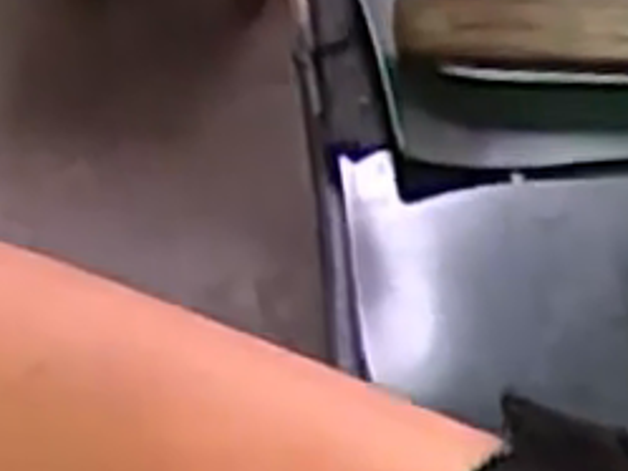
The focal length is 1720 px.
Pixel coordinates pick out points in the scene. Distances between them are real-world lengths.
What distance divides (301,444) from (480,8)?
292mm

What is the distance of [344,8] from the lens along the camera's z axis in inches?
24.36

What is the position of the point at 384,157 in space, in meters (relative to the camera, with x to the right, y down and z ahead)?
(0.022, -0.025, 0.552)

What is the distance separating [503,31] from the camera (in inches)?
21.94

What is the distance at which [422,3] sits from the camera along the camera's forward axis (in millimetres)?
558

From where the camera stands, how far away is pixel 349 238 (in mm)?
564

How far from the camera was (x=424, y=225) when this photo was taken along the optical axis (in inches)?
21.51

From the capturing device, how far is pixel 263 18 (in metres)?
1.798

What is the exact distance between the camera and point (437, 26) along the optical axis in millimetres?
561

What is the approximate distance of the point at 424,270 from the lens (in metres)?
0.552

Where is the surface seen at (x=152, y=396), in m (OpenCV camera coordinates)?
(-0.027, 0.027, 0.304)

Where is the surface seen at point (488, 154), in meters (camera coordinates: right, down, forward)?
(0.056, -0.026, 0.554)

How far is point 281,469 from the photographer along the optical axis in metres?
0.289
